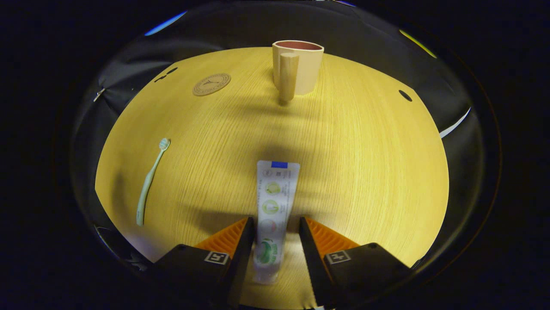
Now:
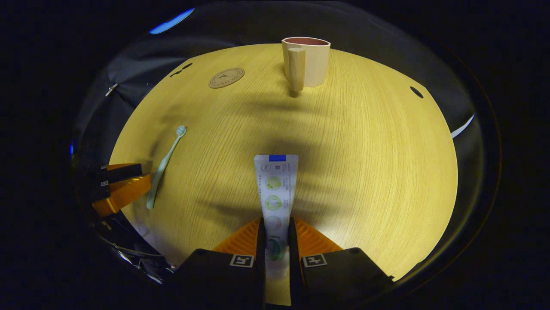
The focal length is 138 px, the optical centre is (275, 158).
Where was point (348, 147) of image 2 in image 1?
[341, 153]
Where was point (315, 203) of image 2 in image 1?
[311, 208]
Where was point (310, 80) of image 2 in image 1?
[301, 87]
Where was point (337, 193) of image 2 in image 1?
[334, 199]
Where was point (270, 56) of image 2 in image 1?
[258, 60]
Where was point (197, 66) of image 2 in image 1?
[182, 71]
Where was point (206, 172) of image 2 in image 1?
[195, 185]
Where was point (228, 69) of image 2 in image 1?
[214, 74]
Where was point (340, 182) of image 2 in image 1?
[336, 188]
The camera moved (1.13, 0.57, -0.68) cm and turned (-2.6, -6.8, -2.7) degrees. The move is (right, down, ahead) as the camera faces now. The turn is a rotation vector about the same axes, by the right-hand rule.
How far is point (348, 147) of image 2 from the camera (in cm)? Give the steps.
Match in image 1: (341, 153)
Lens distortion: too large to triangulate
Estimated depth ≈ 16.4 cm
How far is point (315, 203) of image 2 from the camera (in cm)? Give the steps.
Match in image 1: (311, 208)
Lens distortion: too large to triangulate
Estimated depth ≈ 14.5 cm
